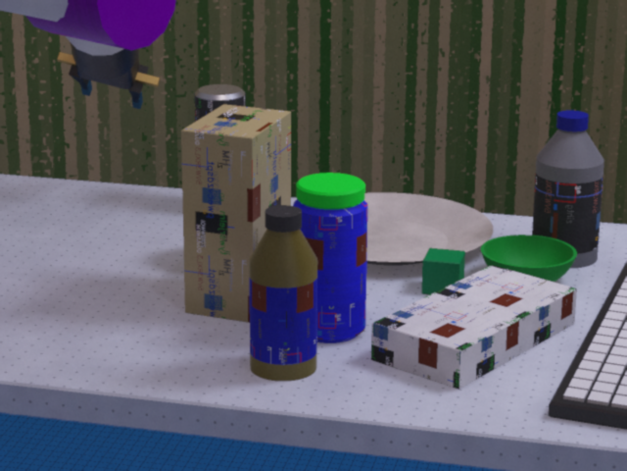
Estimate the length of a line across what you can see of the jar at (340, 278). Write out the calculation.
True size: about 14.6 cm
Endpoints: (326, 173), (349, 339)
Size in the image = sqrt((349 - 326)^2 + (339 - 173)^2) = 168 px
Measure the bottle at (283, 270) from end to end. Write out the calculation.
True size: about 14.5 cm
Endpoints: (283, 205), (283, 381)
Size in the image = 381 - 205 = 176 px
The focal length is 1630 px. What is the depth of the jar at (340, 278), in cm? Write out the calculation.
Depth = focal length * true size / size in the image = 1630 * 14.6 / 168 = 141.7 cm
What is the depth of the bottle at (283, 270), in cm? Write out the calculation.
Depth = focal length * true size / size in the image = 1630 * 14.5 / 176 = 134.3 cm
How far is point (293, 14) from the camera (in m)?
3.879
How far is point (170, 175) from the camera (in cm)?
395.3
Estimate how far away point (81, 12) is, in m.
1.471
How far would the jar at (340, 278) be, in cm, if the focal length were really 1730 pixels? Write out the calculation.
Depth = focal length * true size / size in the image = 1730 * 14.6 / 168 = 150.3 cm
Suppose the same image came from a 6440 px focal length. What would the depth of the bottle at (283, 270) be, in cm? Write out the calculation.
Depth = focal length * true size / size in the image = 6440 * 14.5 / 176 = 530.6 cm
